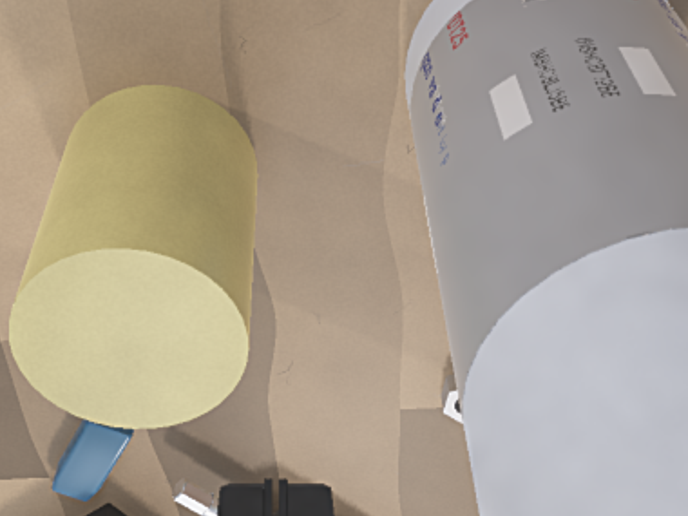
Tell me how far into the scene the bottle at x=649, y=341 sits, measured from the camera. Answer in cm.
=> I'd estimate 12 centimeters.
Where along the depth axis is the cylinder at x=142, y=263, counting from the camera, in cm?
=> The depth is 19 centimeters.
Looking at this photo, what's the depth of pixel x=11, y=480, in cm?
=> About 31 centimeters.
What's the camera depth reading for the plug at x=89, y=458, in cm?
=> About 30 centimeters.
